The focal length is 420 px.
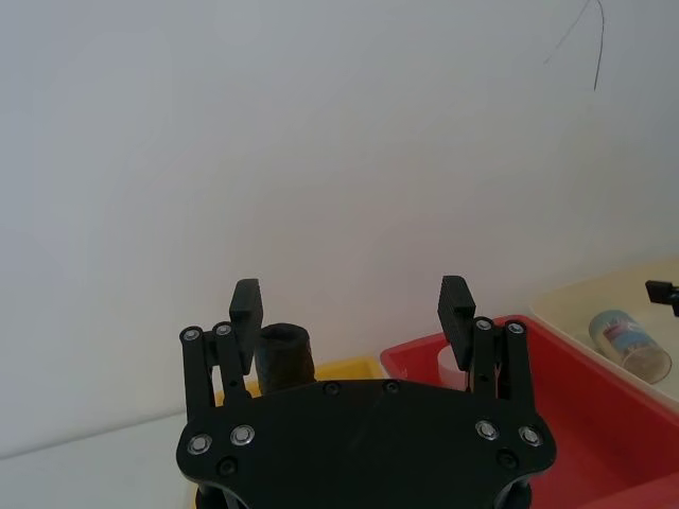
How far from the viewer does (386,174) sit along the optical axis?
51.5 cm

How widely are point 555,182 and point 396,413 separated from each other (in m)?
0.587

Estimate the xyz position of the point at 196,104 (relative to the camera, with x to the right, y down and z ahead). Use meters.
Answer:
(-0.144, -0.154, 0.422)

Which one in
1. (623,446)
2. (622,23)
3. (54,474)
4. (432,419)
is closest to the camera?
(432,419)

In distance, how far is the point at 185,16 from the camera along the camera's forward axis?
1.288ft

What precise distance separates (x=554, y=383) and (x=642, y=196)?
14.82 inches

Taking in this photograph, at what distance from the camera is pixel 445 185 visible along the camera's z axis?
544 mm

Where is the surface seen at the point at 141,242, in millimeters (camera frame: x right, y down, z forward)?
(-211, -15, 445)

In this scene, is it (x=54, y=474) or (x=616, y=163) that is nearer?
(x=54, y=474)

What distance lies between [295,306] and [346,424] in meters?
0.414

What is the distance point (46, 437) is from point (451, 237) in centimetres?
55.2

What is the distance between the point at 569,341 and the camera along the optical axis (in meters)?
0.434

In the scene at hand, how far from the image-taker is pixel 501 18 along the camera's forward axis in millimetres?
486

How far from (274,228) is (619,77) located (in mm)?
518

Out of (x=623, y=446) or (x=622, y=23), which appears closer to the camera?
(x=623, y=446)

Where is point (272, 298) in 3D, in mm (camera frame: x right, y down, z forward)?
(-80, 51, 505)

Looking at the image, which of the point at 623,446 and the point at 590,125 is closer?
the point at 623,446

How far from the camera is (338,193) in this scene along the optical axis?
0.501 m

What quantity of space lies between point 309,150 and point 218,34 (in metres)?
0.146

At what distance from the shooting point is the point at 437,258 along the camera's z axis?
563mm

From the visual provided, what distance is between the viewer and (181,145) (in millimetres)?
431

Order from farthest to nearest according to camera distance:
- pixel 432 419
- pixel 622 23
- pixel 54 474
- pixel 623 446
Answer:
pixel 622 23, pixel 54 474, pixel 623 446, pixel 432 419

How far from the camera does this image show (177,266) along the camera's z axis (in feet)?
1.516
